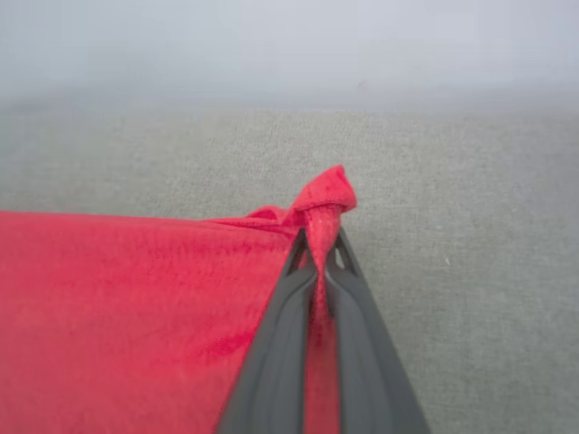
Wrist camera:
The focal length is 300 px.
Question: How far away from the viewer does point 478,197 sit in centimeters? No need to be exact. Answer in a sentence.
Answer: The depth of point 478,197 is 20 centimetres.

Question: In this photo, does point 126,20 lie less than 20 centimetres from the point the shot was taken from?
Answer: no

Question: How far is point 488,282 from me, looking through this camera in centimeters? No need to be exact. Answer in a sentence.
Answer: Point 488,282 lies at roughly 18 centimetres from the camera.

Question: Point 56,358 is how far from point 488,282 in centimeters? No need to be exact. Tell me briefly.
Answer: Straight-line distance, point 488,282 to point 56,358: 28 centimetres.

